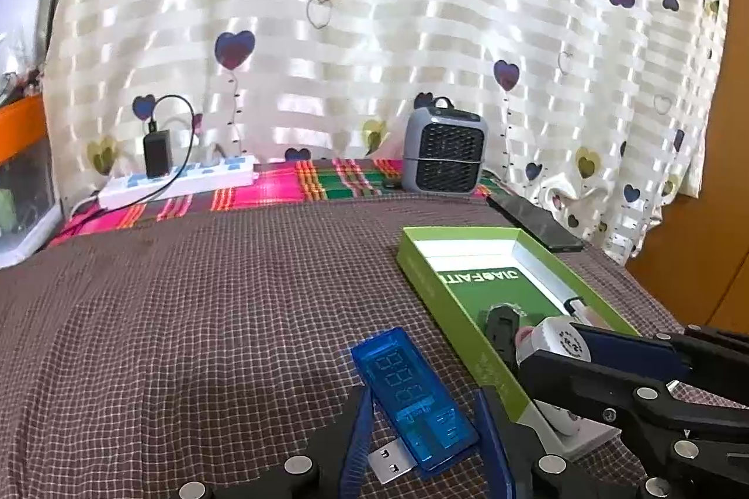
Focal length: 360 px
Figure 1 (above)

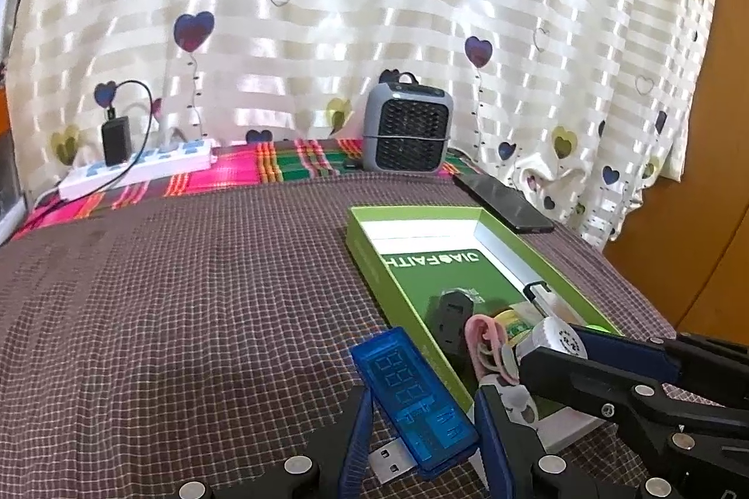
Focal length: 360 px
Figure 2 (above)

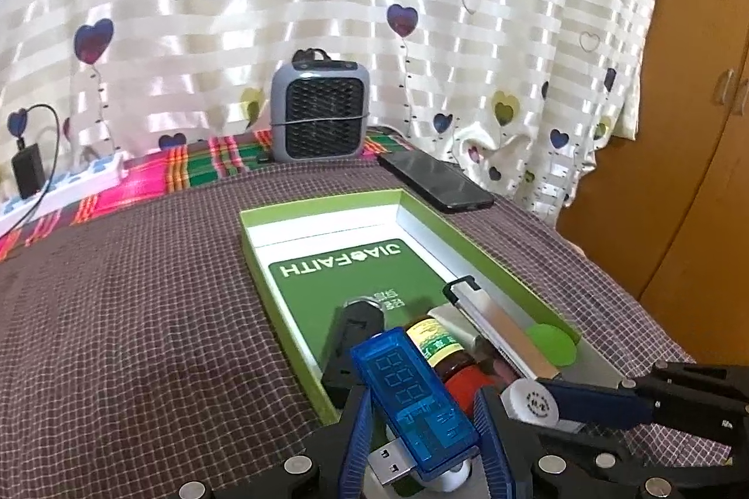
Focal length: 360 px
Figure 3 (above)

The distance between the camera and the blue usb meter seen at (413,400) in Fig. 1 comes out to four inches.
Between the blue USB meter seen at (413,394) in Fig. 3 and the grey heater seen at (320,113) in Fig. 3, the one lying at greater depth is the grey heater.
